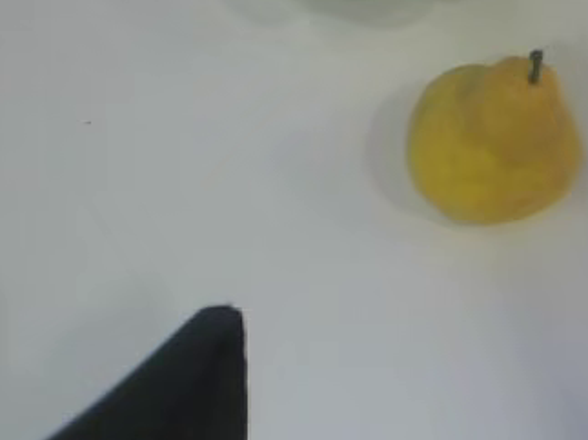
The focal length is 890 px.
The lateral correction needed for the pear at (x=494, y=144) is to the right.
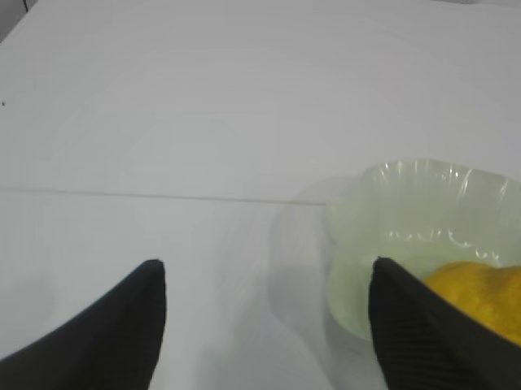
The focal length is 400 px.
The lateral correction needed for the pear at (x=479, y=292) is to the right.
